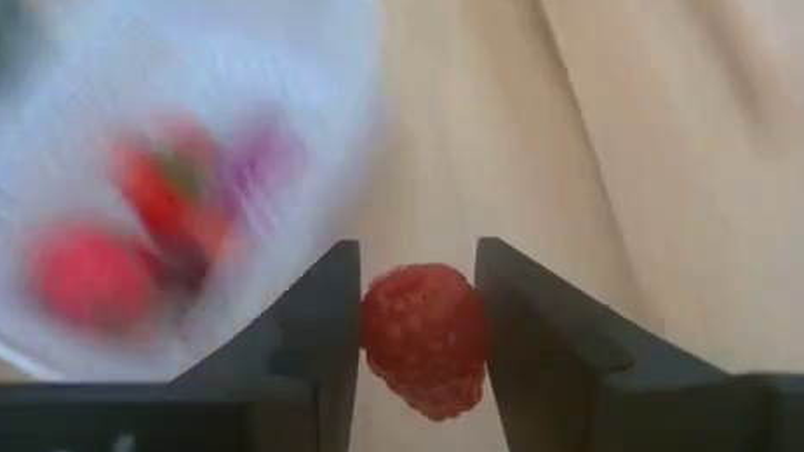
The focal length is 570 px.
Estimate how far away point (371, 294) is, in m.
0.10
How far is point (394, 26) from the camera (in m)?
0.29
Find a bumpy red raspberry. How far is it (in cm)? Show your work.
Pixel: (425, 336)
Edges: (423, 265), (423, 414)
Size in pixels = 414 - 265 = 149 px
Real size ~ 2.6 cm
Distance from the camera = focal length * real size / size in pixels = 570 * 2.6 / 149 = 9.9 cm
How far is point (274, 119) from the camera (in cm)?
28.8
